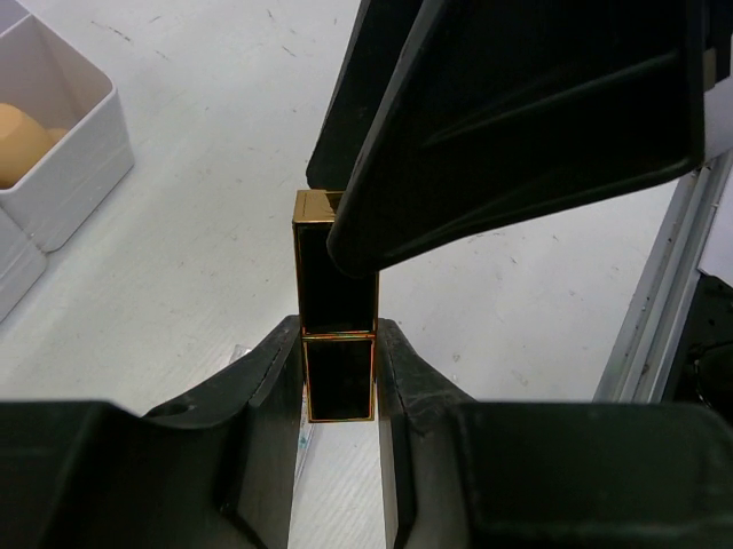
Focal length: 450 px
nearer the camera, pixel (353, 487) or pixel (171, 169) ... Pixel (353, 487)
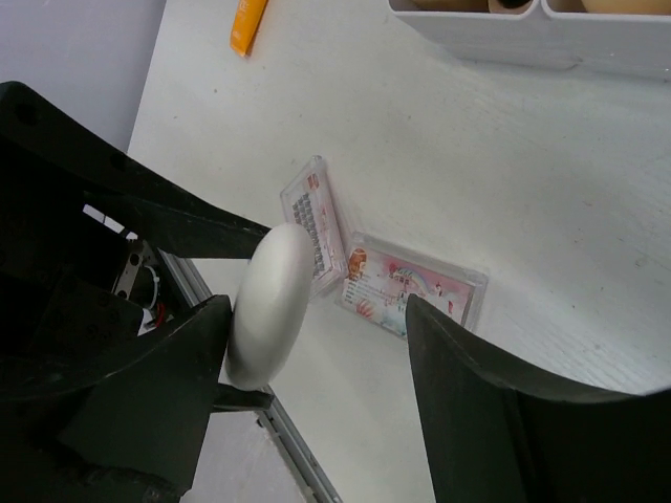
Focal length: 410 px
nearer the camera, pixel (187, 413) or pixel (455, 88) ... Pixel (187, 413)
